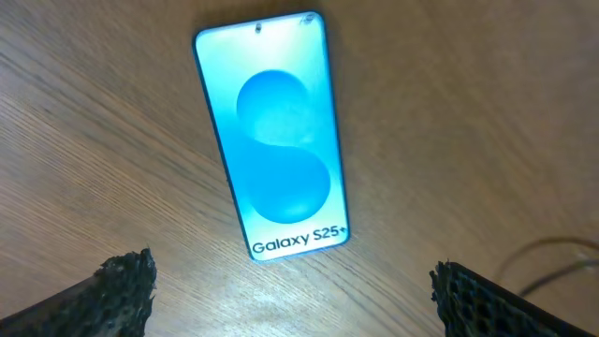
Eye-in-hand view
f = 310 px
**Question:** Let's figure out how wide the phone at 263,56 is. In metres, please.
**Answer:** 0.074m

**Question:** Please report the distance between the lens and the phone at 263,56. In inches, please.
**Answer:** 6.8in

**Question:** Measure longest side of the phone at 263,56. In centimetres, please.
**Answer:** 15.3cm

